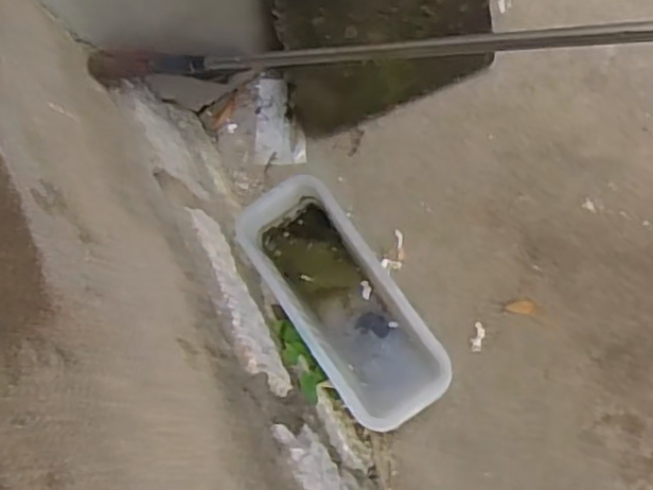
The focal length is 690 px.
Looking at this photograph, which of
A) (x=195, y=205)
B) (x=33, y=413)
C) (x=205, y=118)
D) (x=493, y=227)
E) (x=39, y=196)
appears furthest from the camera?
(x=205, y=118)

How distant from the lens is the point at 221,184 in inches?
46.86

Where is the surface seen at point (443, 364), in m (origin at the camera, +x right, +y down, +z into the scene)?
(0.171, 0.174, 1.011)

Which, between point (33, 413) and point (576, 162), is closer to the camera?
point (33, 413)

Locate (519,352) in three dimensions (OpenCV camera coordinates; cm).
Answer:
(30.2, 16.8, 108.3)

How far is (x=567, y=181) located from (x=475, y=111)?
0.644 ft

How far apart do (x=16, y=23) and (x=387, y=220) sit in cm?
62.7

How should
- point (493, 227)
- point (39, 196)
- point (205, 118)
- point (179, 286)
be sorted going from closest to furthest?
point (39, 196) → point (179, 286) → point (493, 227) → point (205, 118)

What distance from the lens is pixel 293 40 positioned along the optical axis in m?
1.032

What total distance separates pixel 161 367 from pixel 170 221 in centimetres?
33.5

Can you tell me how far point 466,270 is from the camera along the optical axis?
1.127 m

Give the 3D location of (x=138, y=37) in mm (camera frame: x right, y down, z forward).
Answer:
(-272, -299, 1003)

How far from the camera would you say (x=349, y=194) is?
117.3 cm

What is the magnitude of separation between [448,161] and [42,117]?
694mm

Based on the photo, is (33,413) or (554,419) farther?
(554,419)

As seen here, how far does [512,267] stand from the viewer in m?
1.115

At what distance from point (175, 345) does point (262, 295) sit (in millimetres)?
418

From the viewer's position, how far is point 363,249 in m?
1.050

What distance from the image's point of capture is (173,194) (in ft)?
3.172

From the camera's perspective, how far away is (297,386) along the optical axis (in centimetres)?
106.4

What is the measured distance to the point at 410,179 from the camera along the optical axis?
117.1cm

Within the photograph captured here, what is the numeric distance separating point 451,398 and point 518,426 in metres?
0.109

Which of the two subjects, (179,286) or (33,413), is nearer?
(33,413)
